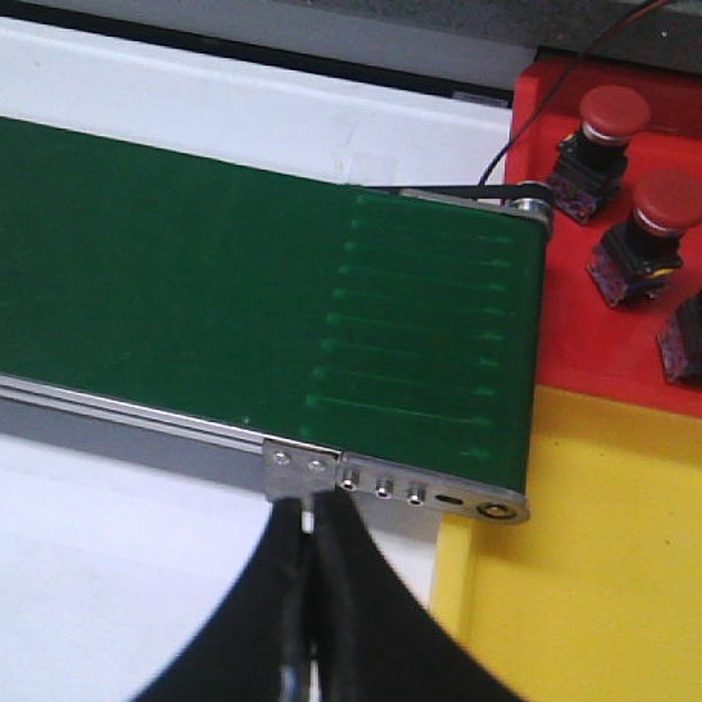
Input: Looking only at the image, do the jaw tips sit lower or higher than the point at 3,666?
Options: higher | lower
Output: higher
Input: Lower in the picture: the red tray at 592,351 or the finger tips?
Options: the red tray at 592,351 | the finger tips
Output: the finger tips
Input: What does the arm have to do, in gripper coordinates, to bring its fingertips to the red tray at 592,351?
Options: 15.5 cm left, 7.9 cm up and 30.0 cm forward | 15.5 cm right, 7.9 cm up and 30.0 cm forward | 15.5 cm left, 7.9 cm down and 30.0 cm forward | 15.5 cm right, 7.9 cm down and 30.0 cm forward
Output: 15.5 cm right, 7.9 cm down and 30.0 cm forward
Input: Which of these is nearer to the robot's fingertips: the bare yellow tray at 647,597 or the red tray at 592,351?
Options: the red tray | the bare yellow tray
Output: the bare yellow tray
